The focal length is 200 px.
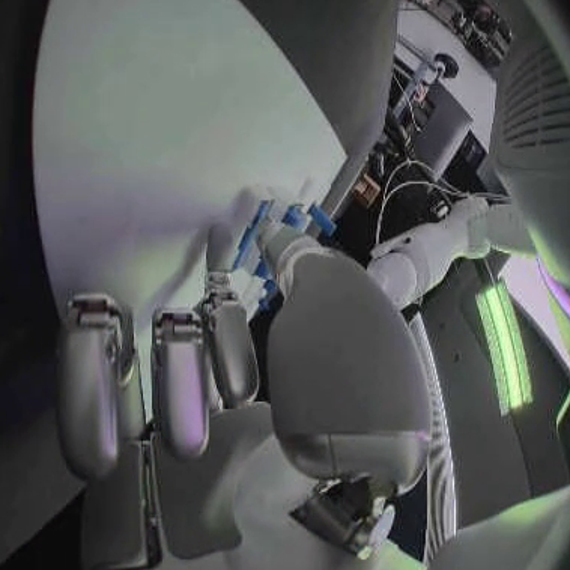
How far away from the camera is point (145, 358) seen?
0.126m

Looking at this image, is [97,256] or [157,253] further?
[157,253]

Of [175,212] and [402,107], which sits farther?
[402,107]

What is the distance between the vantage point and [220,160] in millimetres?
88

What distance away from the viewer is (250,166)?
4.41 inches

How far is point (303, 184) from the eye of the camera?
207 mm

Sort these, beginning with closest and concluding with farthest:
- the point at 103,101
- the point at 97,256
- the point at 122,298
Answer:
1. the point at 103,101
2. the point at 97,256
3. the point at 122,298

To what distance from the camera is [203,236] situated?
113 mm

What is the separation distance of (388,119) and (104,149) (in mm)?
805

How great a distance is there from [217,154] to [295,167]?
9.8 centimetres

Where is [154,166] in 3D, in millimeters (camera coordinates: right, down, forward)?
(-46, -35, 58)

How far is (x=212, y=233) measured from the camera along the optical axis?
114mm

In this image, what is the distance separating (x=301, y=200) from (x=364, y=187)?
182.3cm

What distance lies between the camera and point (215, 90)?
0.200 feet

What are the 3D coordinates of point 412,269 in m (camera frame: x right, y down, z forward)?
(0.245, -0.023, 0.350)

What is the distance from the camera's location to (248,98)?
0.253ft

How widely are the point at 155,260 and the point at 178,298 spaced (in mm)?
45

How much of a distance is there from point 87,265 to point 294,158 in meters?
0.151

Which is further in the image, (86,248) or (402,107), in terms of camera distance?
(402,107)

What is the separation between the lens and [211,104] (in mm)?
63

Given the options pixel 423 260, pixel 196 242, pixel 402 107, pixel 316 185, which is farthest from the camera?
pixel 402 107

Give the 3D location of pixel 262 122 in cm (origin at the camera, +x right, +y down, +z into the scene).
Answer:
(-1.0, -7.0, 9.6)

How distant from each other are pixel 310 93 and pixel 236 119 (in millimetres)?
68
